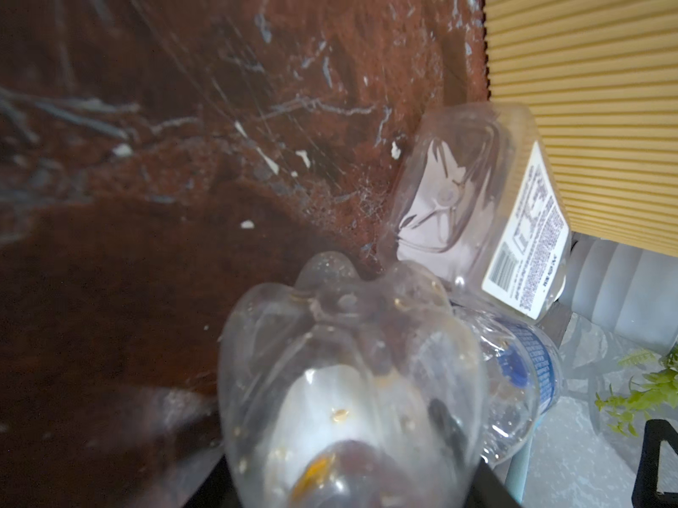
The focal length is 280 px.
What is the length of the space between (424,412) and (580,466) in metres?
0.696

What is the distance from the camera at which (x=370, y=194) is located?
11.0cm

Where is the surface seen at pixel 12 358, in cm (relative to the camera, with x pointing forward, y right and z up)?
(5.9, -6.4, -1.9)

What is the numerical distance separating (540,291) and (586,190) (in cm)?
5.3

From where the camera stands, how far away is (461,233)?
9.0 centimetres

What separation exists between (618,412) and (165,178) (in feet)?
1.664

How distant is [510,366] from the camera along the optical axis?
121 mm

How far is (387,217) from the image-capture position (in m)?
0.113

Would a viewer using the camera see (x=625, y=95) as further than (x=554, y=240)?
No

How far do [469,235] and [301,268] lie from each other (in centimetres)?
5.6

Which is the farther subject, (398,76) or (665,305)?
(665,305)

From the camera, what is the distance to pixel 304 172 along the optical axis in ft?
0.292

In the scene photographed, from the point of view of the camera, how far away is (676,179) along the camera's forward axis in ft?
0.367

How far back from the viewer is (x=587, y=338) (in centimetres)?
55.3

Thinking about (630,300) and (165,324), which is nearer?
(165,324)

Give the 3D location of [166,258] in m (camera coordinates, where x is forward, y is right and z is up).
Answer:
(0.071, -0.042, -0.001)

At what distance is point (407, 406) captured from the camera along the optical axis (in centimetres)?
6.5
